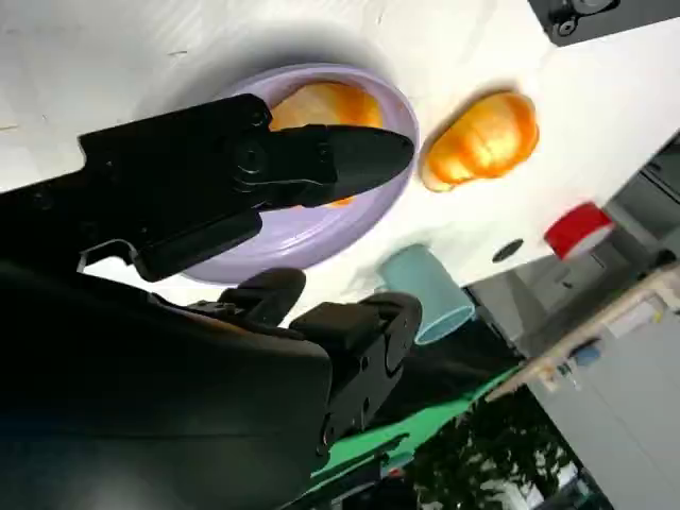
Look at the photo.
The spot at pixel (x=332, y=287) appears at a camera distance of 481 millimeters.
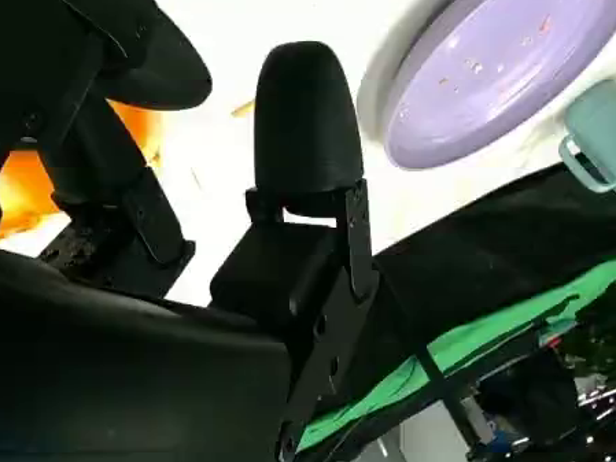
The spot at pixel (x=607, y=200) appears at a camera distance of 1024 millimeters.
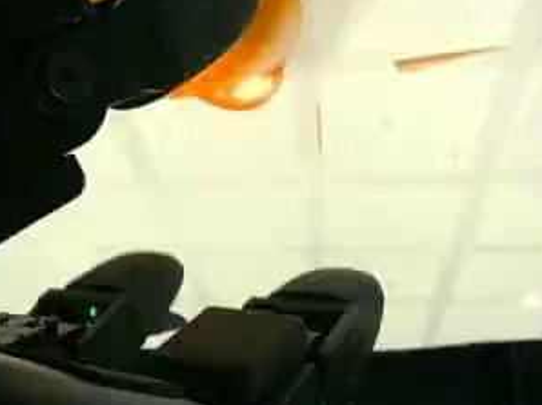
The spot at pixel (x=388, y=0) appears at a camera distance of 270 millimeters.
